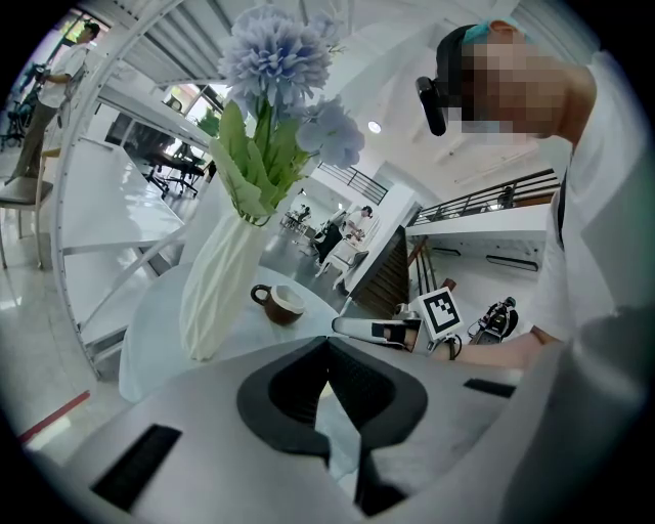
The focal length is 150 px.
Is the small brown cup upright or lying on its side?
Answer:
Tipped on its side
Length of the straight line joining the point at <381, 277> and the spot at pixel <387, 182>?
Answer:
4.20 m.
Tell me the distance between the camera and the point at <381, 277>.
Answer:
3.11 m.
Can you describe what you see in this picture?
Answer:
A wide-angle view over your gripper shows a round white table with a vase of pale blue flowers and a small brown cup, with a person in a white shirt close by on the right and a bright indoor space behind.
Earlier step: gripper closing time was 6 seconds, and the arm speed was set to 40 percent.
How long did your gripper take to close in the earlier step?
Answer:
6 seconds
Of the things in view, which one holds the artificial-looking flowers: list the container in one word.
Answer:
Vase
